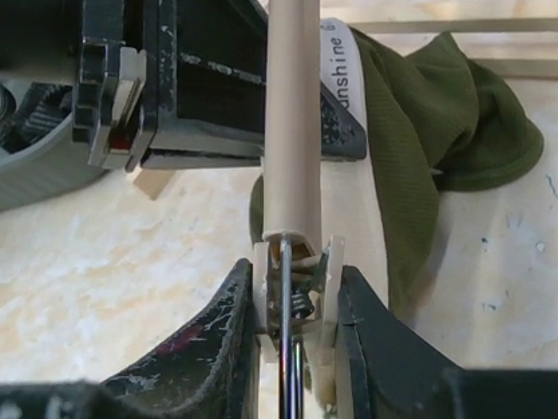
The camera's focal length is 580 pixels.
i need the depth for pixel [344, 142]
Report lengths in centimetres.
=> 21
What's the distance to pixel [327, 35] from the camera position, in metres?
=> 0.23
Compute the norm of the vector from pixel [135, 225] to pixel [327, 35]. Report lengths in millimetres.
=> 250
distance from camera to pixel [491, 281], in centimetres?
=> 25
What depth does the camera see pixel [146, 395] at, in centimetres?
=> 7
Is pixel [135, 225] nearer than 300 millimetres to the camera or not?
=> No.
